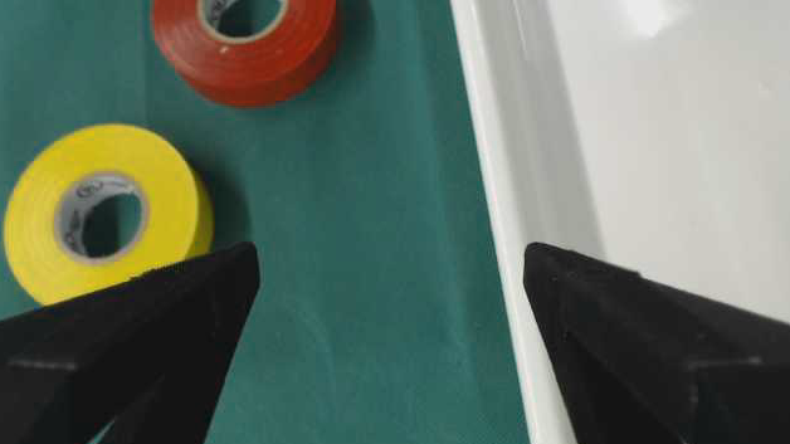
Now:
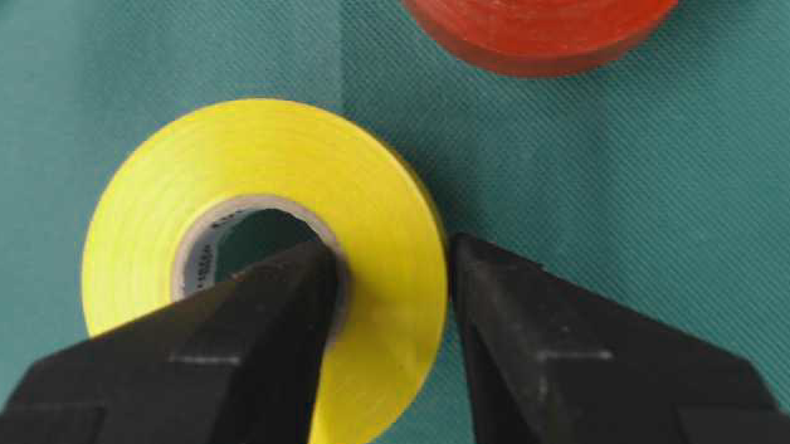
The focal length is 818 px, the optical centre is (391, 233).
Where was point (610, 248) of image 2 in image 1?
[303, 194]
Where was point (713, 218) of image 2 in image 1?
[360, 170]
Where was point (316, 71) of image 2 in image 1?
[131, 117]
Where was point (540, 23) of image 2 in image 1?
[242, 69]
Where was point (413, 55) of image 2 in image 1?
[186, 103]
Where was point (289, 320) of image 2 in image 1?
on the gripper
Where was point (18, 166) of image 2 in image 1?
out of view
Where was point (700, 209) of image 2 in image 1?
[352, 167]
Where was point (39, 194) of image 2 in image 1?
out of view
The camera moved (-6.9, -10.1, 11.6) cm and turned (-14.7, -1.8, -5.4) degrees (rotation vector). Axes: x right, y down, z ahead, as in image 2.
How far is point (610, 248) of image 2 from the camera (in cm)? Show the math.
In image 1: (303, 194)
Lens distortion: small
Without the rotation = (303, 194) rotated by (14.7, 1.8, 5.4) degrees = (340, -31)
Parallax in y = -31 − 248 = -279 px
Pixels from centre = -31 − 233 = -264 px
Depth = (focal length × move down − pixels from centre × move ahead) ÷ parallax = (818 × (-10.1) − (-264) × 11.6) ÷ (-279) = (-8261.8 − (-3062.4)) ÷ (-279) = -5199.4 ÷ (-279) = 18.6 cm
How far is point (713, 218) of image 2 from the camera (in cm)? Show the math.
In image 1: (360, 170)
Lens distortion: small
Without the rotation = (360, 170) rotated by (14.7, 1.8, 5.4) degrees = (402, -52)
Parallax in x = 402 − 713 = -311 px
Pixels from centre = 402 − 391 = 11 px
Depth = (focal length × move right − pixels from centre × move ahead) ÷ parallax = (818 × (-6.9) − 11 × 11.6) ÷ (-311) = (-5644.2 − 127.6) ÷ (-311) = -5771.8 ÷ (-311) = 18.6 cm
